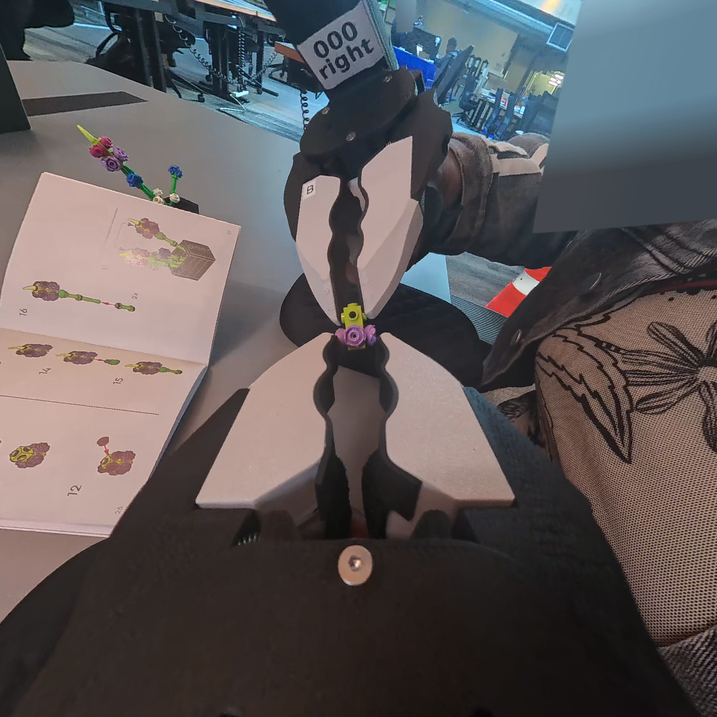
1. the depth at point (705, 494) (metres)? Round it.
About 0.10 m.
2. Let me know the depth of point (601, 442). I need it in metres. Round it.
About 0.14 m.
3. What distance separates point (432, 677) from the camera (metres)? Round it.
About 0.04 m.
